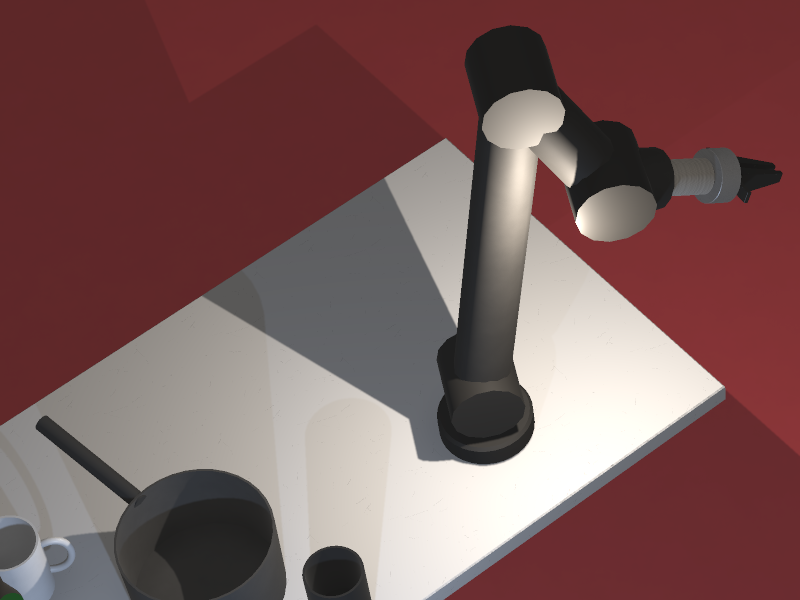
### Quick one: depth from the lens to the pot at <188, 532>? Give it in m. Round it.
approx. 3.5 meters

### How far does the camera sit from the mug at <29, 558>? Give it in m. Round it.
approx. 3.4 meters

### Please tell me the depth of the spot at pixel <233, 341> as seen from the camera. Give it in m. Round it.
approx. 3.7 meters

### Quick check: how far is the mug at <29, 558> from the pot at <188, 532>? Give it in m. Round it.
approx. 0.2 meters

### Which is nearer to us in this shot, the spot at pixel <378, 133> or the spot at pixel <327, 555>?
the spot at pixel <327, 555>

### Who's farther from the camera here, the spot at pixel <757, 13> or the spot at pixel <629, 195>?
the spot at pixel <757, 13>

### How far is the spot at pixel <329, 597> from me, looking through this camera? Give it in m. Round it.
approx. 3.3 meters

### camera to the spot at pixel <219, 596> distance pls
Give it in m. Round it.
approx. 3.3 meters

